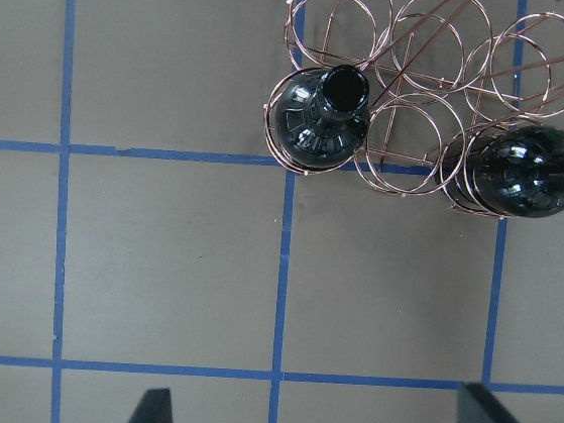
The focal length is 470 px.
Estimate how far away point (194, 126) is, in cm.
50.2
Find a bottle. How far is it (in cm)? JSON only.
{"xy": [325, 97], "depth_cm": 25.2}
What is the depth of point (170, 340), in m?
0.522
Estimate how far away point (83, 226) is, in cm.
50.9
